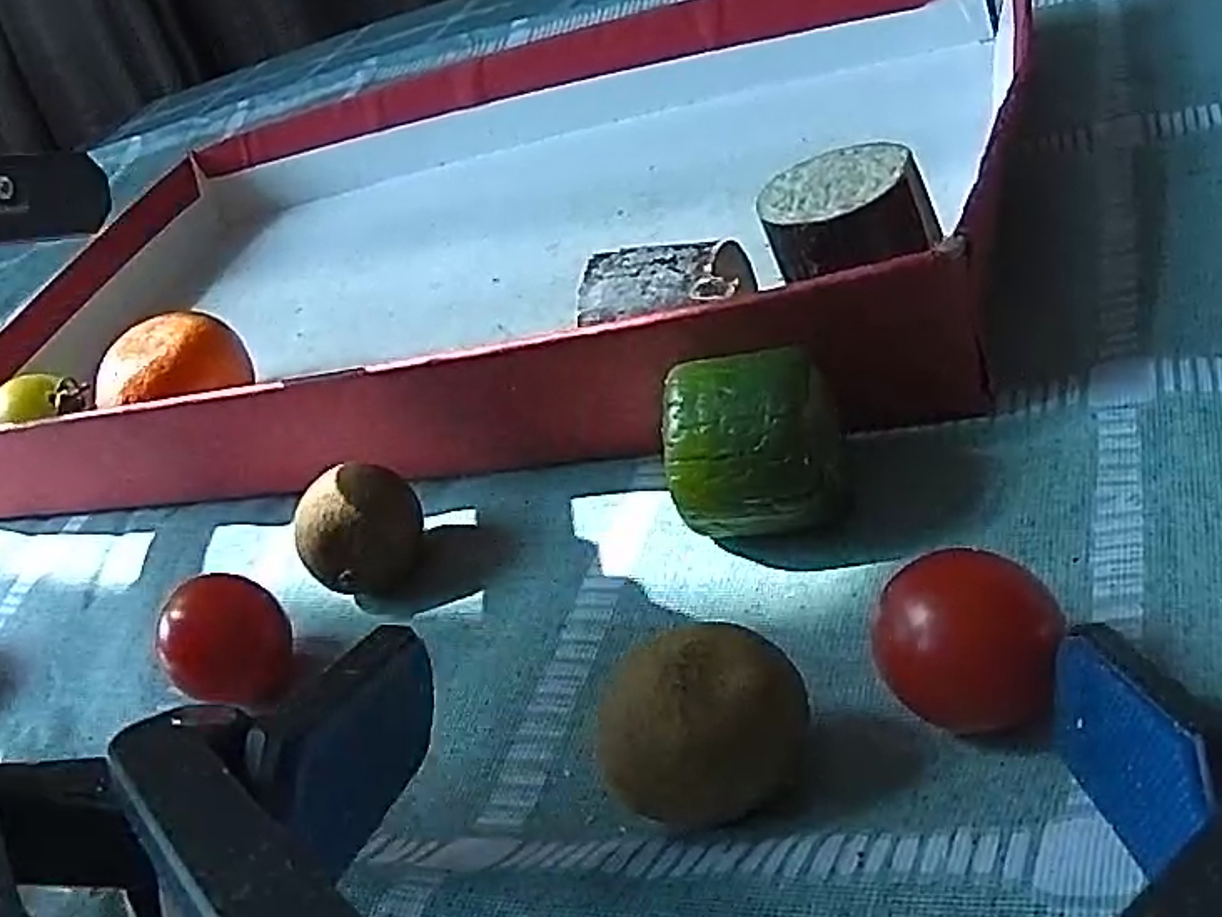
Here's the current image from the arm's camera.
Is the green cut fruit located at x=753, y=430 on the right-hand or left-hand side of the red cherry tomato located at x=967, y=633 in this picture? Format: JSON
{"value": "left"}

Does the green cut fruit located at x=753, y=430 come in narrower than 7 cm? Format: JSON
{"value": true}

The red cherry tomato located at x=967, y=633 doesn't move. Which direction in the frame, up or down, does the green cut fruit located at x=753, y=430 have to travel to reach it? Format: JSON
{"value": "down"}

